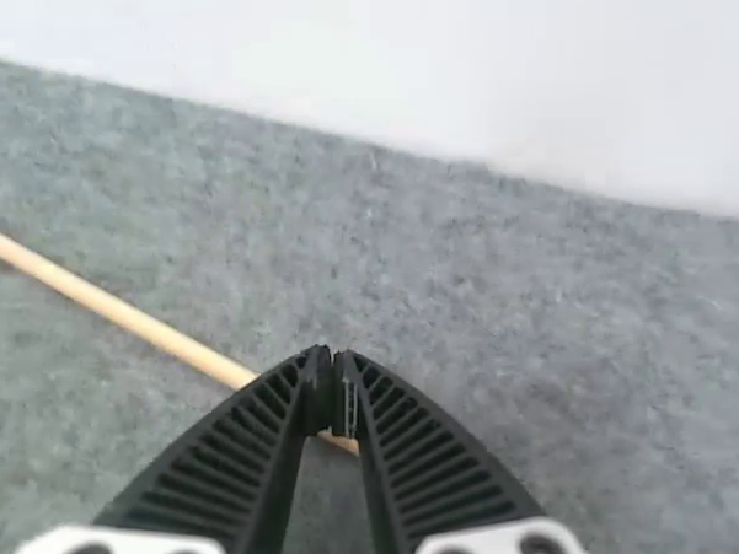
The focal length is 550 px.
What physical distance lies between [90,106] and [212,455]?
0.546 feet

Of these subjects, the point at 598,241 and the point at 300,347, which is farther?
the point at 598,241

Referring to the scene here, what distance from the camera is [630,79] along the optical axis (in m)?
0.188

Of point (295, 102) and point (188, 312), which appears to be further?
point (295, 102)

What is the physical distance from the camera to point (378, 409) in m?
0.108

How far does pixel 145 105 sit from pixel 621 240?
18.2 cm

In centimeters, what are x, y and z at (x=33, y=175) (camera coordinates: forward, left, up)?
(18.0, 10.7, 3.3)

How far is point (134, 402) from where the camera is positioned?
0.443ft

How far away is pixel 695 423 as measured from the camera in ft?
0.497

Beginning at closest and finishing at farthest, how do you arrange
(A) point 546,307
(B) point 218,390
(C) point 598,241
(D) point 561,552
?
(D) point 561,552, (B) point 218,390, (A) point 546,307, (C) point 598,241

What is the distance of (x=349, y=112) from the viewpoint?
21.8cm

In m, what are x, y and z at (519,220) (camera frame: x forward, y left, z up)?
(0.197, -0.054, 0.020)

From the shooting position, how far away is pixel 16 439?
12.6cm

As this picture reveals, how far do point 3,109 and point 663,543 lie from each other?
0.242 meters

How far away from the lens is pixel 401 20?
18.8 cm

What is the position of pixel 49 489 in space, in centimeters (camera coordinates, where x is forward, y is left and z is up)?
(12.0, 6.8, -4.5)

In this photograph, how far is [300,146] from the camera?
8.16 inches

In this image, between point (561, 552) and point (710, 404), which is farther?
point (710, 404)

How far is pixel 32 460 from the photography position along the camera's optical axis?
12.3cm

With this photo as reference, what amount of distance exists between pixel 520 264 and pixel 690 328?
0.183ft

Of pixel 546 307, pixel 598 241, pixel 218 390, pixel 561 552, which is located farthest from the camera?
pixel 598 241

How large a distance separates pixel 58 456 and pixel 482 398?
0.335 feet

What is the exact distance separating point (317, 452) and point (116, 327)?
6.3 cm
